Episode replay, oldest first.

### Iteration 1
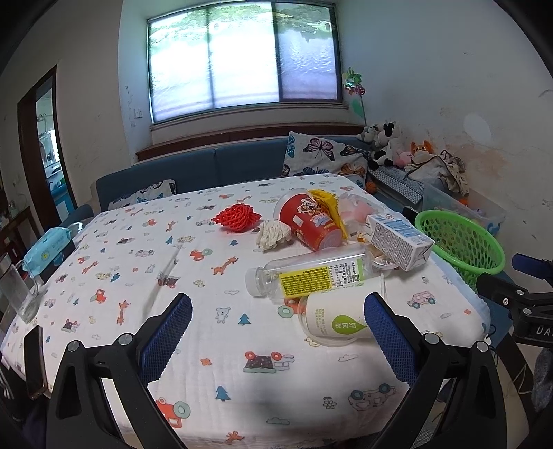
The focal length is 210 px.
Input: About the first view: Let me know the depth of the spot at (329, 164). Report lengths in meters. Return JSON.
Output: {"result_m": 1.31}

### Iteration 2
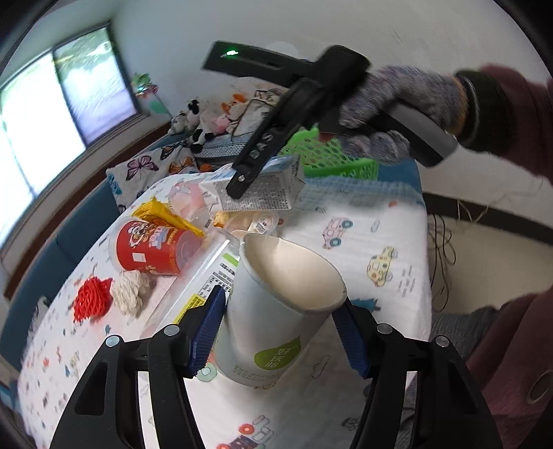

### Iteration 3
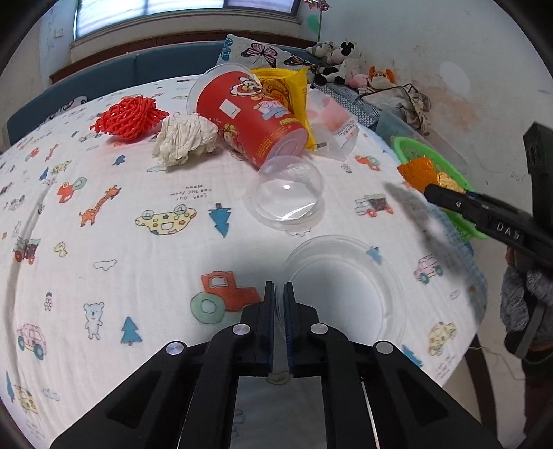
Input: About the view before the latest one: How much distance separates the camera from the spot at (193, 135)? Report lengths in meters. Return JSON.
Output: {"result_m": 1.30}
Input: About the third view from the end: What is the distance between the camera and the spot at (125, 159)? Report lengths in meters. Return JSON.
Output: {"result_m": 1.32}
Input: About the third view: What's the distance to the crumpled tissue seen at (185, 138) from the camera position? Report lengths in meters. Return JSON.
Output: {"result_m": 0.16}
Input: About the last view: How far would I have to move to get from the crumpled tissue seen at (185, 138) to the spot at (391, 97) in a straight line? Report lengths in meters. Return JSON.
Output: {"result_m": 1.13}
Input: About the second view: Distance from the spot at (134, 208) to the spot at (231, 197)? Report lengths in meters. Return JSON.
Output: {"result_m": 0.47}
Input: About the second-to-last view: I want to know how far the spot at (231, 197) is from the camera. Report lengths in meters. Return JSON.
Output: {"result_m": 0.21}
